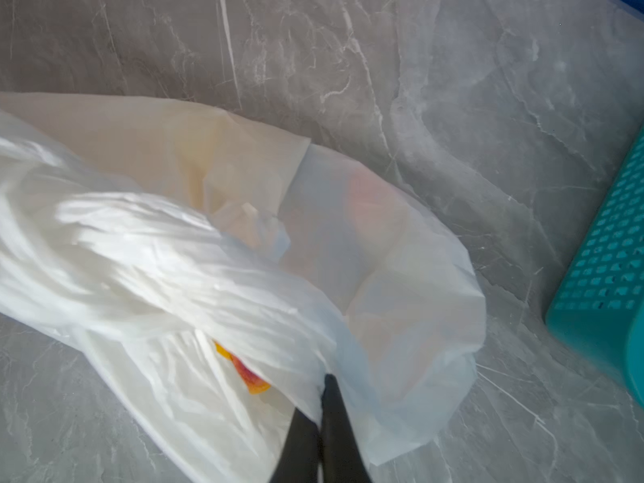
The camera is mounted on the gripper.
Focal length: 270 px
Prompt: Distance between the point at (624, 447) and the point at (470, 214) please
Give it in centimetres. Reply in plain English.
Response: Roughly 24.1 cm.

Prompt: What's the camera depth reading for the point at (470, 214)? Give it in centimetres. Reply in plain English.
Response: 27.1 cm.

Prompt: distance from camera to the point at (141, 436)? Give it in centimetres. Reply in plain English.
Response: Depth: 23.9 cm.

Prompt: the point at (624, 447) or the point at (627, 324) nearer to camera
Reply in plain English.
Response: The point at (627, 324), it seems.

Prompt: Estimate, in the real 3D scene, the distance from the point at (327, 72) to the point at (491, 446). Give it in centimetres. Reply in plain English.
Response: Somewhere around 37.2 cm.

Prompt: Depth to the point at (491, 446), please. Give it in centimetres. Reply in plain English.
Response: Estimated at 24.9 cm.

